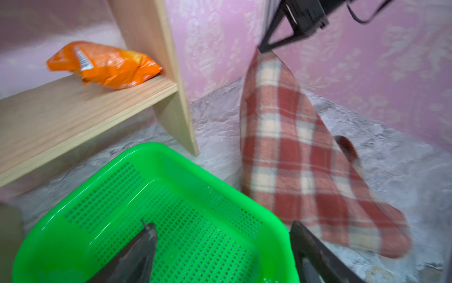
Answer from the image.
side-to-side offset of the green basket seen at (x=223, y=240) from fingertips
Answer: From here, 0.001 m to the left.
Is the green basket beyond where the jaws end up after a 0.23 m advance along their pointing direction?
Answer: No.
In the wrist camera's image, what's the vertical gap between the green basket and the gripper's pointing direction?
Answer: You need 0.223 m down.
